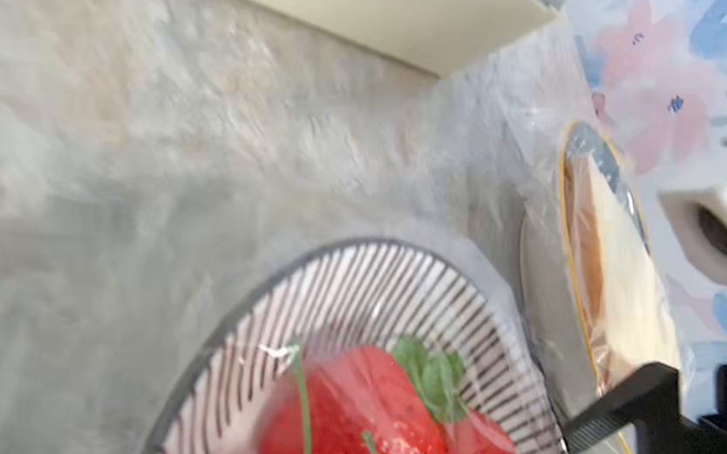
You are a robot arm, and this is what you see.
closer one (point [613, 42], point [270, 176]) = point [270, 176]
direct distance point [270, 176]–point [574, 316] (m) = 0.168
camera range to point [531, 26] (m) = 0.280
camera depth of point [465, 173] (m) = 0.308
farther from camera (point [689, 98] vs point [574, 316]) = point [689, 98]
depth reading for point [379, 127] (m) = 0.248
